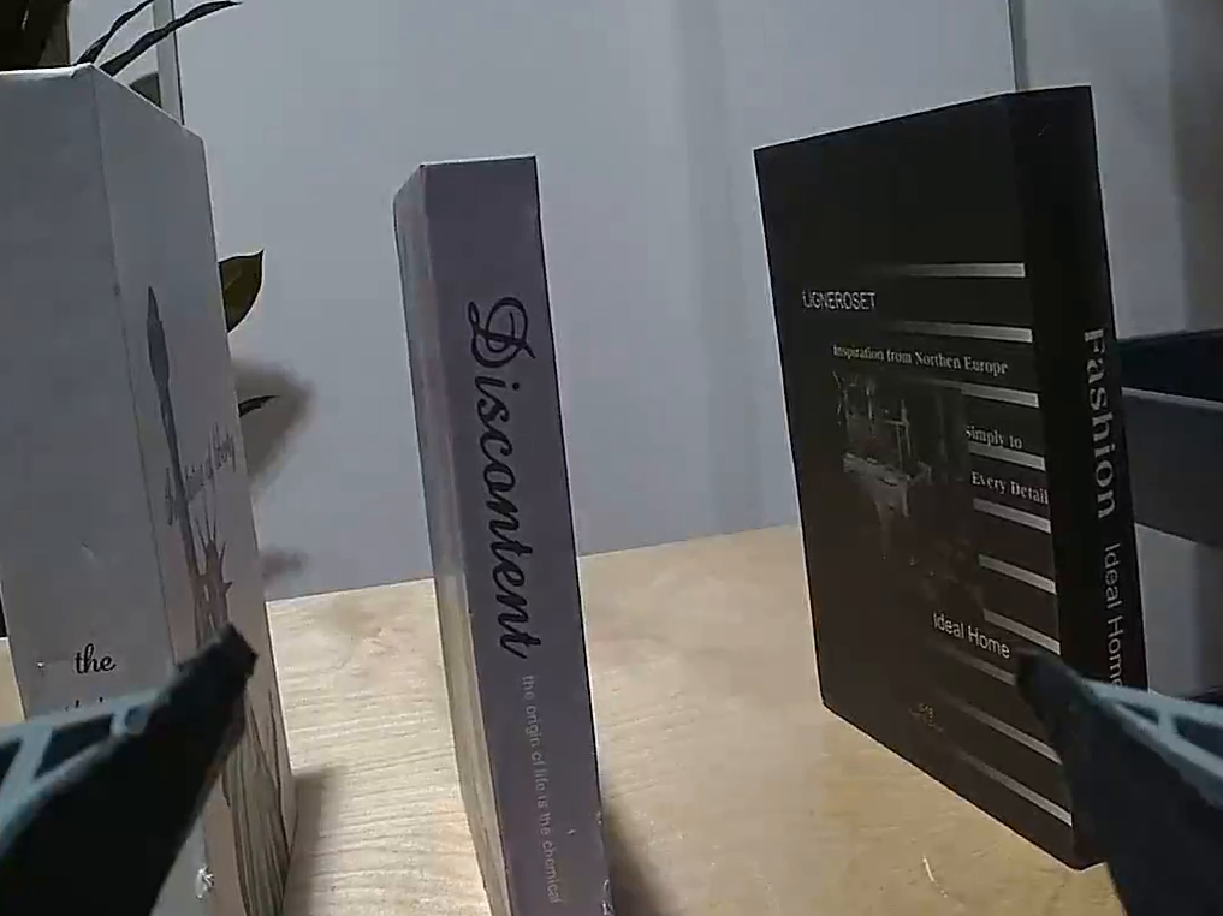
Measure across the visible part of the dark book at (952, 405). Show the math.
Real span ≈ 24.7 cm
Edges: (921, 113), (996, 816)
Span in the image = √((996 − 921)² + (816 − 113)²) = 707 px
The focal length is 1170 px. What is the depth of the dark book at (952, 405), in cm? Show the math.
Distance from the camera = focal length × real span / span in the image = 1170 × 24.7 / 707 = 40.9 cm
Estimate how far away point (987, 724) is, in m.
0.40
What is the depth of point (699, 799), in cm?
44.4
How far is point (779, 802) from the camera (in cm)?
43.8
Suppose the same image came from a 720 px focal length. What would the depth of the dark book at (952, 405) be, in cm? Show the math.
Distance from the camera = focal length × real span / span in the image = 720 × 24.7 / 707 = 25.2 cm
